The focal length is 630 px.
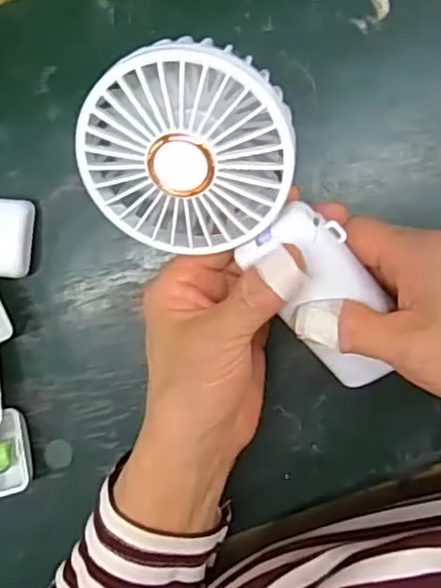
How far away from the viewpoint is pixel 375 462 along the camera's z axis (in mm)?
364

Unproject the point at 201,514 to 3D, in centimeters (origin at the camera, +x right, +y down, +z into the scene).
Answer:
(-0.8, 10.0, 30.8)

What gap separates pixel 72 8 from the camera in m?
0.356

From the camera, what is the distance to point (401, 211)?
1.143ft

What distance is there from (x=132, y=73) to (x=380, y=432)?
0.792 feet

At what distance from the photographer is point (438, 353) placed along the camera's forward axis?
253 millimetres

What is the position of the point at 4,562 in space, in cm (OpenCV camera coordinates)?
(-12.4, 15.2, 39.3)

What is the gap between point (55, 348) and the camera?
37.9cm

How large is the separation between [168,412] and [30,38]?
236 mm

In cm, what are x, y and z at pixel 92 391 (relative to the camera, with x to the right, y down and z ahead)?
(-7.4, 5.4, 38.1)

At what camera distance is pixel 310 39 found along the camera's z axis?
34.5cm

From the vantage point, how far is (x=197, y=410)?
273mm

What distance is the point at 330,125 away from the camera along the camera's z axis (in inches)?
13.68

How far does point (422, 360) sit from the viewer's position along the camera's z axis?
25.6 cm
